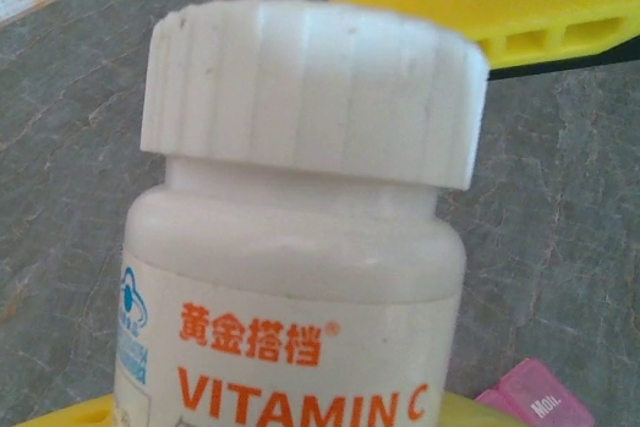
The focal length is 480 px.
Q1. To bring the ribbed white cap @ (x=286, y=83) over to the white plastic bottle, does the robot need to move it down or up in the image?
A1. down

Q2. Is the ribbed white cap @ (x=286, y=83) broader than 4 centimeters?
A2. No.

